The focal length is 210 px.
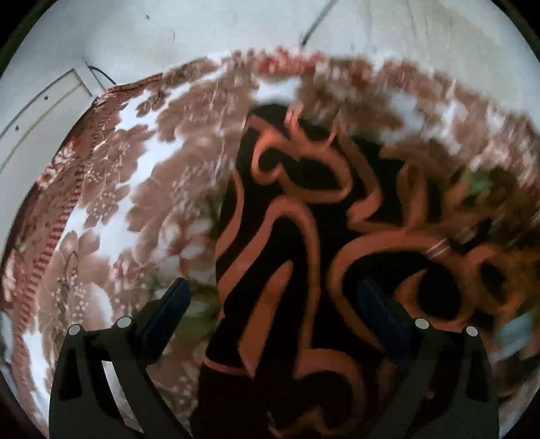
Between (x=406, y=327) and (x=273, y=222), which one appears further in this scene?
(x=273, y=222)

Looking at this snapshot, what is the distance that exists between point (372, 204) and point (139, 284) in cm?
22.7

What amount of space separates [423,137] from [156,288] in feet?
1.557

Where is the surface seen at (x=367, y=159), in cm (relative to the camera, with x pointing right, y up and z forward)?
(8.8, 5.9, 17.5)

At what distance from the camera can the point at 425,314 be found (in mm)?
102

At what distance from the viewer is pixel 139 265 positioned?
0.180 meters

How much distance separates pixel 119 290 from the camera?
16.4cm

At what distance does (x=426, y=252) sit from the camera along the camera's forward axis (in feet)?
0.405

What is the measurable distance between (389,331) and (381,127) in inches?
13.35

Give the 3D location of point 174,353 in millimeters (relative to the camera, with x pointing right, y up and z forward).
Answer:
(-85, -112, 136)

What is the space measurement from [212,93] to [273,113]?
242mm

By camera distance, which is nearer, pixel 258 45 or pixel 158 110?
pixel 158 110

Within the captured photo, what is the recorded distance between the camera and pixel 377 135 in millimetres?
284

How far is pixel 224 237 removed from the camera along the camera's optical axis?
0.153m

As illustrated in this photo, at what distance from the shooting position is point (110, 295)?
6.30 inches

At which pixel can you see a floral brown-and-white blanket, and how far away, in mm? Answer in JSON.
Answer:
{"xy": [135, 176], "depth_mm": 250}

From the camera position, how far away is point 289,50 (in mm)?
397

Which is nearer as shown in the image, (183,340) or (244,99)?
(183,340)
